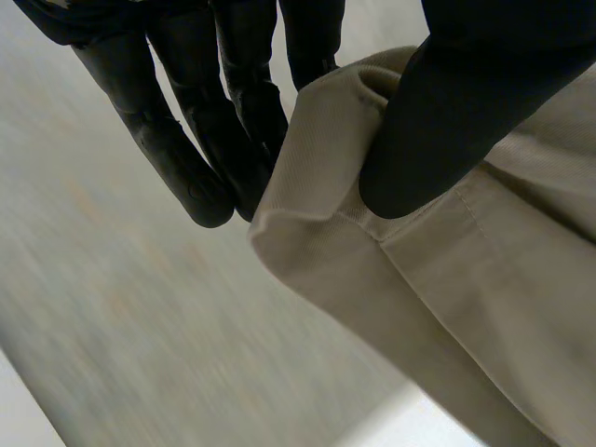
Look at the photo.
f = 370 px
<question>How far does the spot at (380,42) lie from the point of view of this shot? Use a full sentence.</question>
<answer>The estimated depth of the spot at (380,42) from the camera is 702 millimeters.</answer>
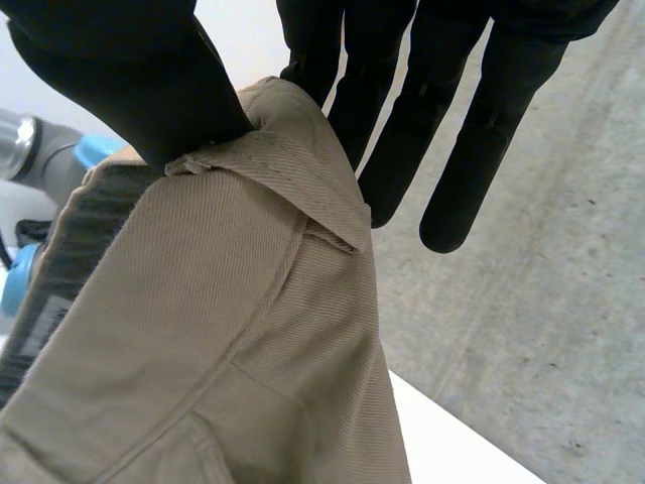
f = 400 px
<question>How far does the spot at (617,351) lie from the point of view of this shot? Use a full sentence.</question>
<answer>The estimated depth of the spot at (617,351) from the camera is 581 millimeters.</answer>
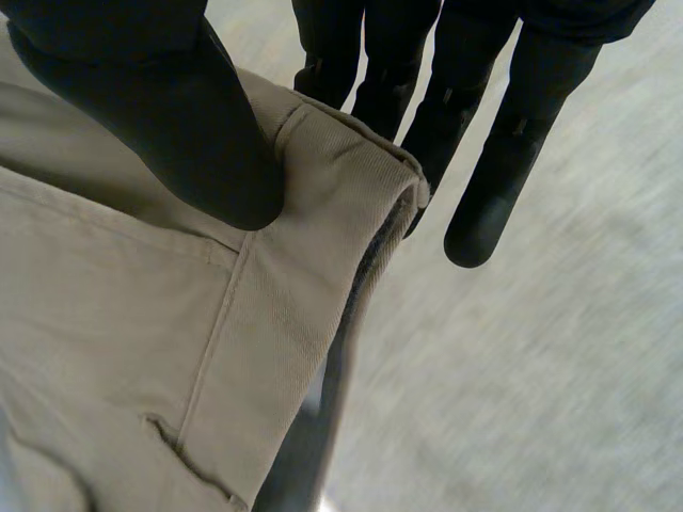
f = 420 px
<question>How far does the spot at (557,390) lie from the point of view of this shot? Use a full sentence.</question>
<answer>The estimated depth of the spot at (557,390) from the camera is 547 millimeters.</answer>
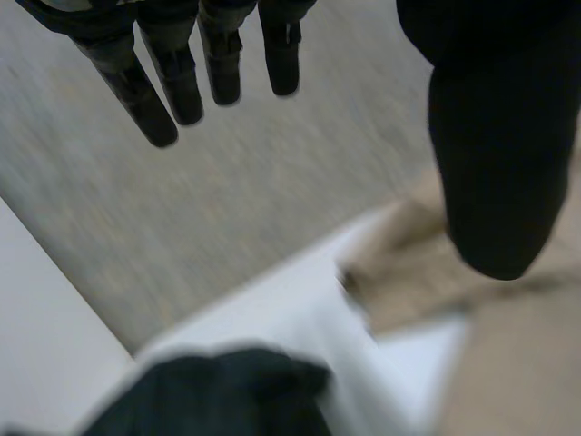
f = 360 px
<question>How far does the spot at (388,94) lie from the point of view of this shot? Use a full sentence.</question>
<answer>The estimated depth of the spot at (388,94) from the camera is 615 millimeters.</answer>
